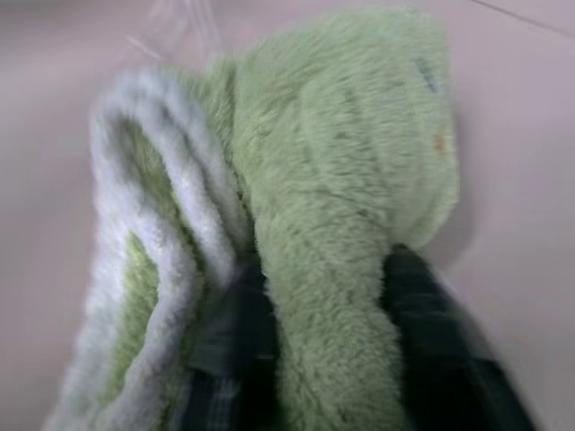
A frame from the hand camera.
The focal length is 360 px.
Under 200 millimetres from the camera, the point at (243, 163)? yes
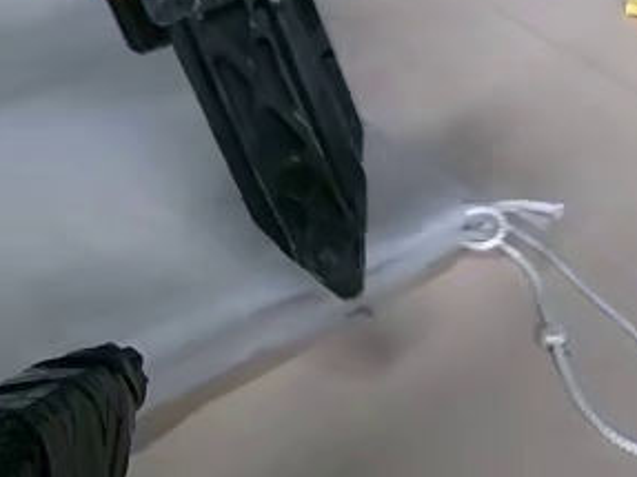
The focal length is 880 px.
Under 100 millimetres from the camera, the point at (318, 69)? no
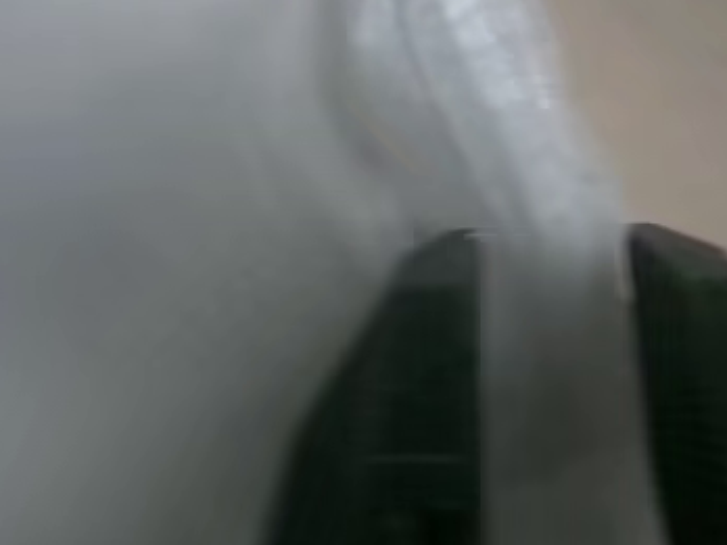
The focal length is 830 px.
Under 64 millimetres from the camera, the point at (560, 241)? no
